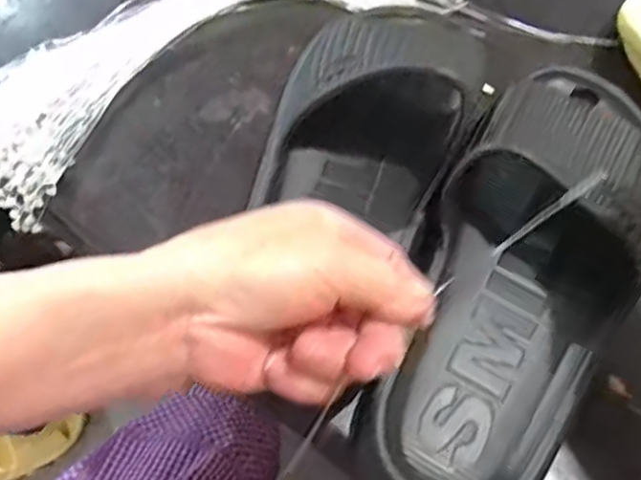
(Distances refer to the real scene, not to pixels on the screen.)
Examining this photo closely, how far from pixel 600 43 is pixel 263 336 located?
0.355 m

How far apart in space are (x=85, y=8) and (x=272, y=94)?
0.494 feet

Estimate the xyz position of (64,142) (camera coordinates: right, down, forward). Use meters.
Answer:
(-0.150, -0.057, 0.382)

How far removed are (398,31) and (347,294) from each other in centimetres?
24.0

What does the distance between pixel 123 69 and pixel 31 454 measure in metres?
0.894

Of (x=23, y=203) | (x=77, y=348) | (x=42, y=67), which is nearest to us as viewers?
(x=77, y=348)

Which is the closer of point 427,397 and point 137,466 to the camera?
point 427,397

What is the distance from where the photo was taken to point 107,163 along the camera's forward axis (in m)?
0.384

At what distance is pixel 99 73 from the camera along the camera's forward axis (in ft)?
1.337

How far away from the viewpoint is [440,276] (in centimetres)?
34.3

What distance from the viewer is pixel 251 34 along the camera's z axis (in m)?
0.437

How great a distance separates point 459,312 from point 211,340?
0.483 ft

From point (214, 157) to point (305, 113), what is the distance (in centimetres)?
7.1

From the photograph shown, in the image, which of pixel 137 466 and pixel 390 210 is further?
pixel 137 466

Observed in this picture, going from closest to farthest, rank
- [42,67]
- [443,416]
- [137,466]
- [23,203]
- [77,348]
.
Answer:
[77,348] → [443,416] → [23,203] → [42,67] → [137,466]

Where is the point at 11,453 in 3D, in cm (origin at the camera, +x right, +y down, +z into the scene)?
(-50.7, 35.0, 107.5)

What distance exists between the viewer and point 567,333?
13.18 inches

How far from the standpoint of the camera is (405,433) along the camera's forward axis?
0.305m

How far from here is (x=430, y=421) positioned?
1.025ft

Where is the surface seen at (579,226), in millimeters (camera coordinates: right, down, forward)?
(132, -7, 347)

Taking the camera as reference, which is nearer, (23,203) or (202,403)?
(23,203)

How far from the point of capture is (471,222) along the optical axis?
1.181ft

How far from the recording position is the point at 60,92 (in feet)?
1.296
